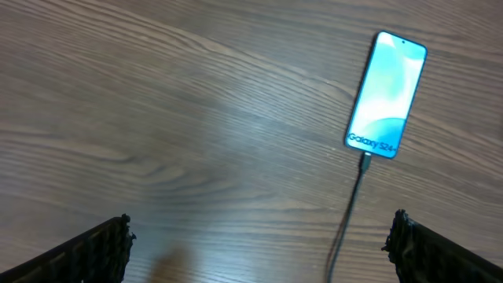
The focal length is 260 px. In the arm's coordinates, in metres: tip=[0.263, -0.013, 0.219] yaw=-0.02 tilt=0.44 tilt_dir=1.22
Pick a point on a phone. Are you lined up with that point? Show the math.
Phone: pixel (376, 128)
Where the gripper would land: (224, 160)
Error right in the image ≈ 0.199 m
Error up in the image ≈ 0.042 m
Image right, in the arm's axes = (cos(yaw), sin(yaw)) = (cos(-0.02), sin(-0.02)) = (1.000, -0.020)
Image up, in the arm's axes = (-sin(yaw), cos(yaw)) = (0.020, 1.000)
Move = error right × image right + error up × image up = 0.199 × (1.000, -0.020) + 0.042 × (0.020, 1.000) = (0.200, 0.038) m
Goal = tip + move = (0.263, -0.013) + (0.200, 0.038) = (0.463, 0.025) m
Distance to move = √(0.200² + 0.038²) = 0.204 m
Lined up (within 0.02 m)? 0.204 ≥ 0.02, so no
